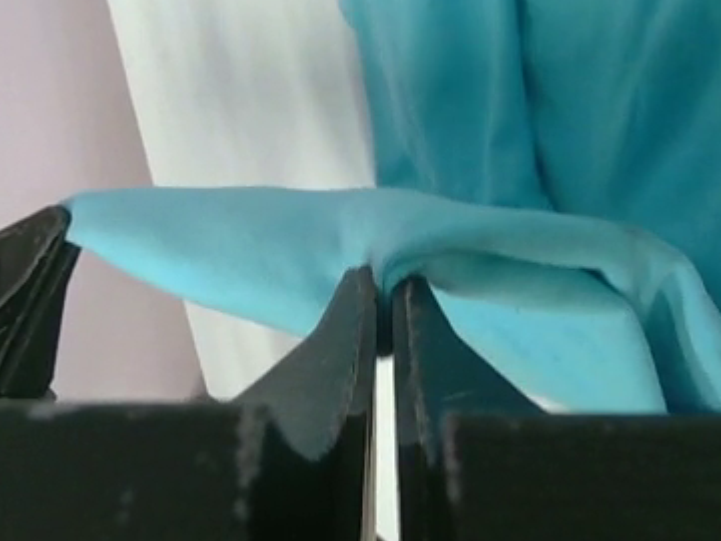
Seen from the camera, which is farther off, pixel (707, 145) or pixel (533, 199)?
Pixel (533, 199).
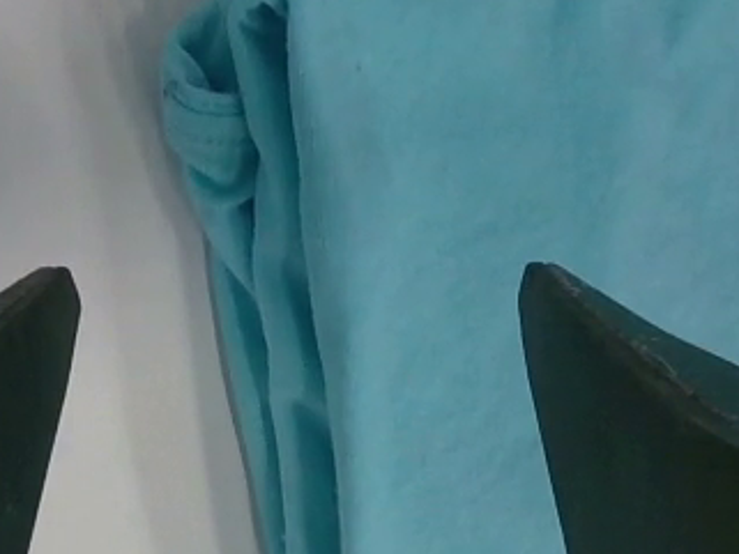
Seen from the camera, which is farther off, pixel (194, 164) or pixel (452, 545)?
Pixel (452, 545).
